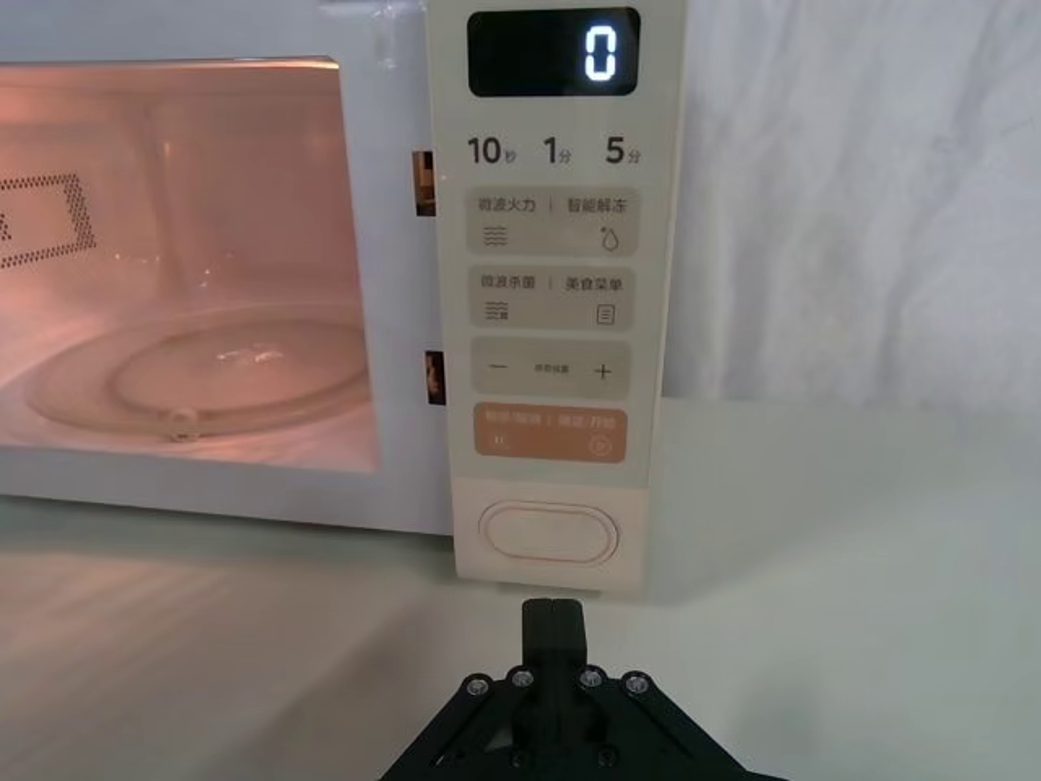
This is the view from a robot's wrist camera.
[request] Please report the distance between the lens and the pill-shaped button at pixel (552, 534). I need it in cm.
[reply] Its depth is about 26.5 centimetres.
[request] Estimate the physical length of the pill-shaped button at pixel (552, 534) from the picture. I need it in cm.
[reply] Somewhere around 5.6 centimetres.
